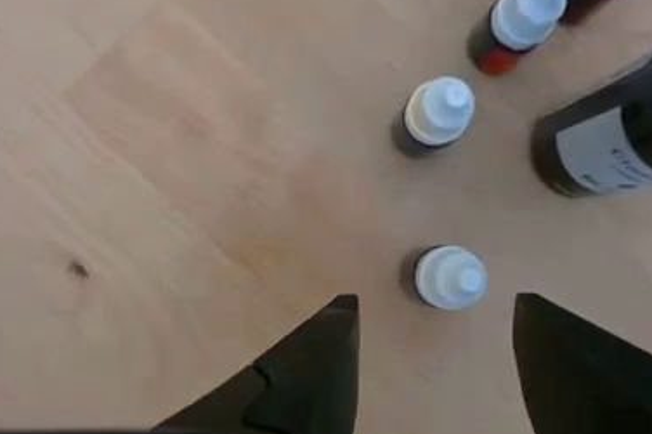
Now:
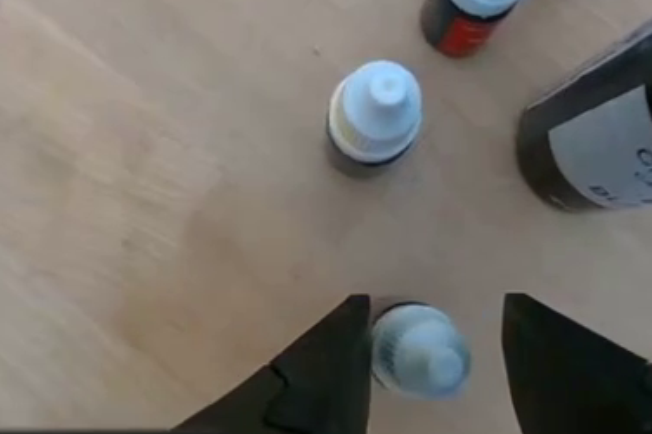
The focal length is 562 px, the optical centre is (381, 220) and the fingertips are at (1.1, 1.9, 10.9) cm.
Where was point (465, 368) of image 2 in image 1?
[483, 284]
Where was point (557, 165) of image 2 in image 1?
[560, 158]
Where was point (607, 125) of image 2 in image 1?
[595, 131]
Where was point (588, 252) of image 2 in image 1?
[577, 227]
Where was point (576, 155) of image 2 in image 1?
[573, 152]
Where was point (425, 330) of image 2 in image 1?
[456, 258]
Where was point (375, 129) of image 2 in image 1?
[444, 121]
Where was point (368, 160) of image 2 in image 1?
[431, 144]
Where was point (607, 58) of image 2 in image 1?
[600, 86]
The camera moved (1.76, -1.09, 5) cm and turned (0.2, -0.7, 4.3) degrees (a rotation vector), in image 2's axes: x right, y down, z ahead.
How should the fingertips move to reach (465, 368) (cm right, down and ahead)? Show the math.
Match in image 1: (483, 284)
Lens distortion: small
Corrected for the turn = (483, 284) rotated by (-0.2, 0.7, -4.3) degrees = (495, 278)
Shift in y = 278 - 368 = -90 px
Pixels from centre = 278 - 220 = 58 px
Depth = (focal length * move down - pixels from centre * move ahead) / shift = (562 * (-1.09) - 58 * 5) / (-90) = (-612.58 - 290) / (-90) = -902.58 / (-90) = 10.0 cm
Right of the camera = (x - centre x) * depth / focal length = (465 - 381) * 10.0 / 562 = 1.5 cm
Down from the camera = (y - centre y) * depth / focal length = (368 - 220) * 10.0 / 562 = 2.6 cm
Offset = (right, down, depth) - fingertips = (1.5, 2.6, 10.0) - (1.1, 1.9, 10.9) = (0.4, 0.7, -0.9) cm
If I closed now, would that point be between the fingertips? yes
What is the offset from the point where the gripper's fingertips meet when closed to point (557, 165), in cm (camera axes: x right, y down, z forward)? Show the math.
Match in image 1: (560, 158)
Lens distortion: small
Corrected for the turn = (560, 158) rotated by (-0.2, 0.7, -4.3) degrees = (562, 146)
Shift in y = 146 - 165 = -19 px
Pixels from centre = 146 - 220 = -74 px
Depth = (focal length * move down - pixels from centre * move ahead) / shift = (562 * (-1.09) - (-74) * 5) / (-19) = (-612.58 - (-370)) / (-19) = -242.58 / (-19) = 12.8 cm
Right of the camera = (x - centre x) * depth / focal length = (557 - 381) * 12.8 / 562 = 4.0 cm
Down from the camera = (y - centre y) * depth / focal length = (165 - 220) * 12.8 / 562 = -1.3 cm
Offset = (right, down, depth) - fingertips = (4.0, -1.3, 12.8) - (1.1, 1.9, 10.9) = (2.9, -3.2, 1.9) cm
If I closed now, would that point be between the fingertips? no
